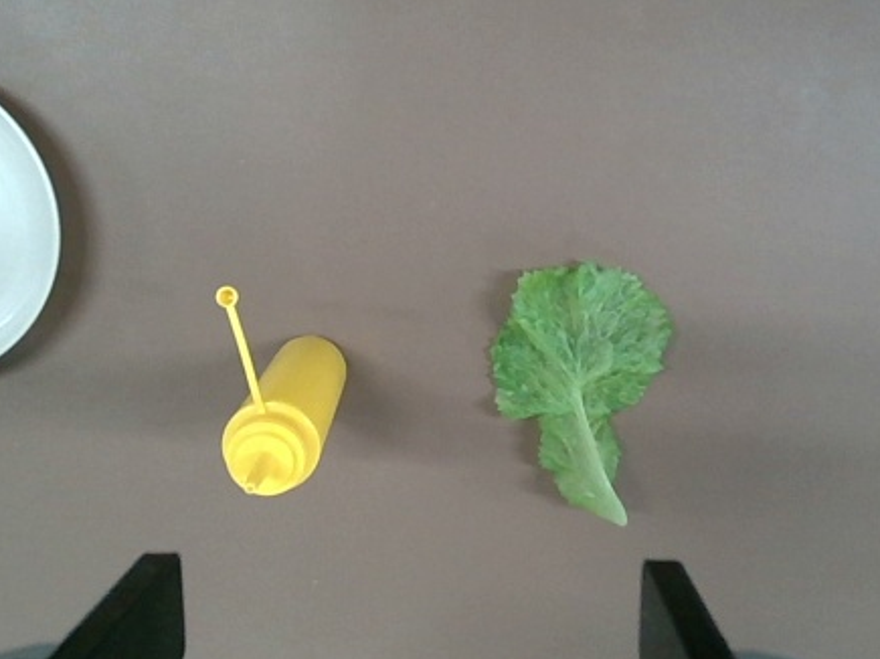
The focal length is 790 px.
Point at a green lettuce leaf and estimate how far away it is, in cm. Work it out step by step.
Position in the image: (583, 338)
Opposite edges: (550, 470), (600, 265)
Apparent size = sqrt((600 - 550)^2 + (470 - 265)^2) = 211 px
True size ≈ 13.9 cm
Distance = focal length * true size / apparent size = 790 * 13.9 / 211 = 52.0 cm
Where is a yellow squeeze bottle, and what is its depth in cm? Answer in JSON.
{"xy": [274, 439], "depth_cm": 36.7}
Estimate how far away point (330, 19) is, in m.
0.478
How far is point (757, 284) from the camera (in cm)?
52.4
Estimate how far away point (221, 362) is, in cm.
51.5
